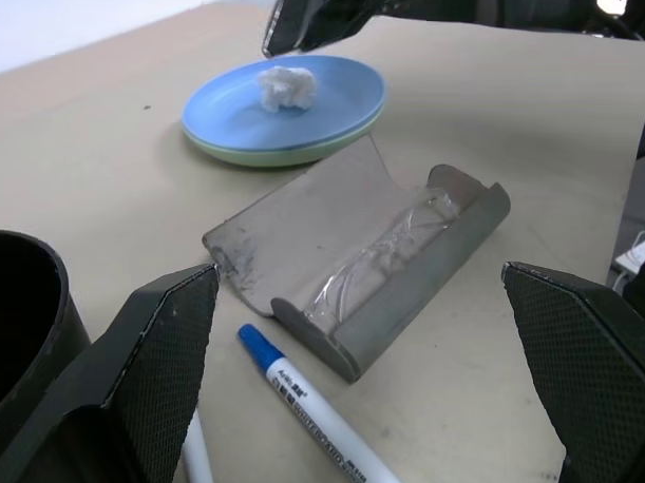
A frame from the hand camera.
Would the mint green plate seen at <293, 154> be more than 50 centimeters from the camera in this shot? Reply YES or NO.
NO
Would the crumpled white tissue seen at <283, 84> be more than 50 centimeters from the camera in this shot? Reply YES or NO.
NO
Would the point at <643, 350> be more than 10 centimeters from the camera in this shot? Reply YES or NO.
NO
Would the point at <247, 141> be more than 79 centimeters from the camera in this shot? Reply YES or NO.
NO
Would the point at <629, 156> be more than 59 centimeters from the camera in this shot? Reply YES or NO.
NO
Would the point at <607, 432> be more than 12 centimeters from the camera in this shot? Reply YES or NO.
NO
